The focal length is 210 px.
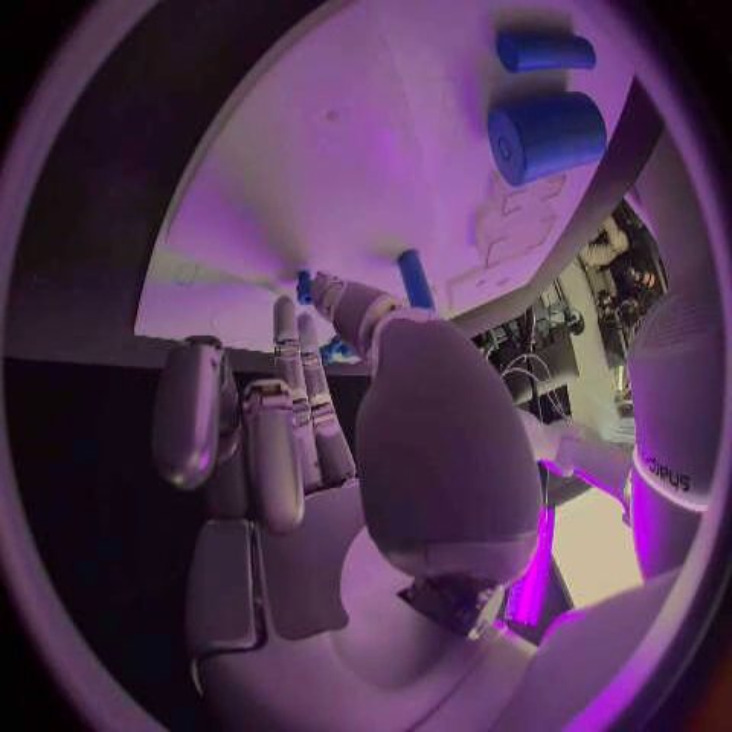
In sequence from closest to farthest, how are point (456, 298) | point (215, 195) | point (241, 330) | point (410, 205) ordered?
point (215, 195) < point (410, 205) < point (241, 330) < point (456, 298)

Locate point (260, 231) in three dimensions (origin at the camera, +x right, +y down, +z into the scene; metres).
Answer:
(-0.055, -0.058, 0.094)

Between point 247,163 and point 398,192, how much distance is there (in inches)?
3.11

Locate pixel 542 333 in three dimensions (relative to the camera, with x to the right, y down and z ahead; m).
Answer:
(1.370, -0.190, 1.195)

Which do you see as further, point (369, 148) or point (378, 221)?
point (378, 221)

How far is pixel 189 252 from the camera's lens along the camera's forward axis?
0.274 ft

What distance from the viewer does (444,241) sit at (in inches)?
5.88

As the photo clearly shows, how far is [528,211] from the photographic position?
0.351 feet

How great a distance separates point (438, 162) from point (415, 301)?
0.070 meters

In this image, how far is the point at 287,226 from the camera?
99 mm

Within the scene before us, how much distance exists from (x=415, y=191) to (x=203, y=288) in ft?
0.476

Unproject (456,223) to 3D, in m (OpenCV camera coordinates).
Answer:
(0.072, -0.086, 0.132)

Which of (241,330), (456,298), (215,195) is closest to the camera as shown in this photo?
(215,195)

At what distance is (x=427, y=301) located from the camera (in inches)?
5.05

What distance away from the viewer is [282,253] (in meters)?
0.116

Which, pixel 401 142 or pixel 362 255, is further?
pixel 362 255

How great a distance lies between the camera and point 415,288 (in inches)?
5.17

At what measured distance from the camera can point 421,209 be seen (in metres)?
0.115

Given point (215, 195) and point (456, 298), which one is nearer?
point (215, 195)

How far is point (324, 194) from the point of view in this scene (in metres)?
0.089

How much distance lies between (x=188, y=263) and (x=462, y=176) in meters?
0.167

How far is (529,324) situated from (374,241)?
0.805 metres

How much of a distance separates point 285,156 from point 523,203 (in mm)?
153
